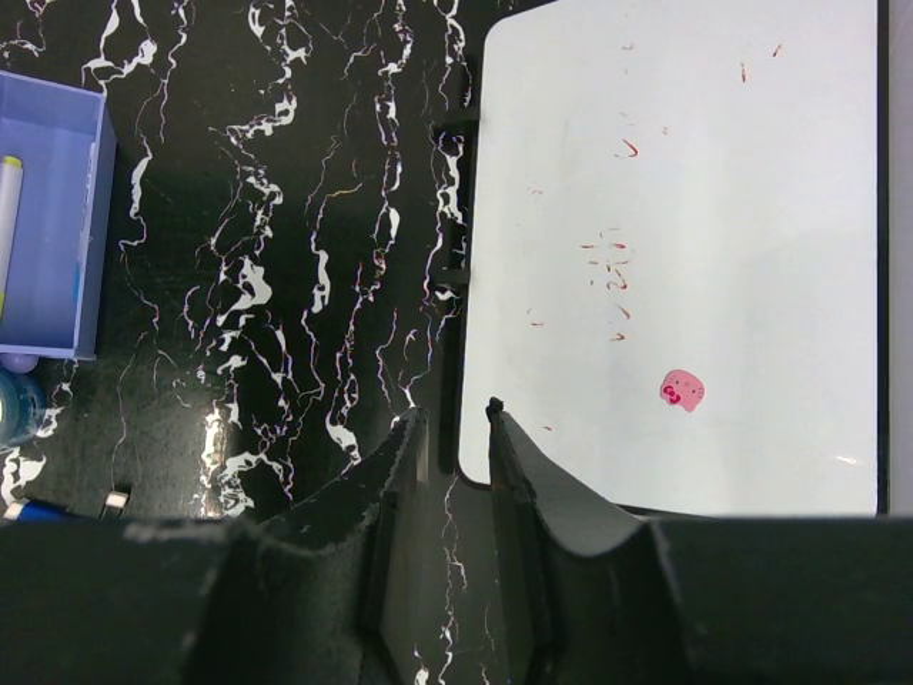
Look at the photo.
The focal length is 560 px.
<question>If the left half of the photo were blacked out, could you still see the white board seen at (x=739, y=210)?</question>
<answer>yes</answer>
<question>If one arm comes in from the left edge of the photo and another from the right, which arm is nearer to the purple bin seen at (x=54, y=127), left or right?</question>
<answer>left</answer>
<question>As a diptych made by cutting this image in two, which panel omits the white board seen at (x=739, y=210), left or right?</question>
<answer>left</answer>
